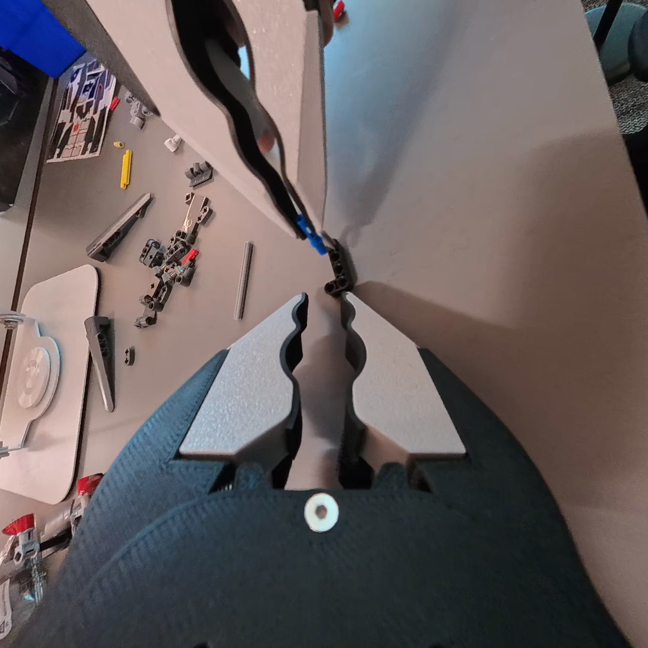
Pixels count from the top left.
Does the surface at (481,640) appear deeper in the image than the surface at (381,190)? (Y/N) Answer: N.
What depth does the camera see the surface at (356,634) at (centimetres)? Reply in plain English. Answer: The distance from the camera to the surface at (356,634) is 3.7 centimetres.
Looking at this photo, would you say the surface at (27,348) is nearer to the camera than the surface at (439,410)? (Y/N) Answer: N.
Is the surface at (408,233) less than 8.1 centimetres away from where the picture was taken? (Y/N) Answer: N.
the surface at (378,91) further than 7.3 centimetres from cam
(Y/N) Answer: Y.
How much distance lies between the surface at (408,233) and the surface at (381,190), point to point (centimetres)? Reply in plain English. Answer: The vector from the surface at (408,233) to the surface at (381,190) has a length of 3.3 centimetres.
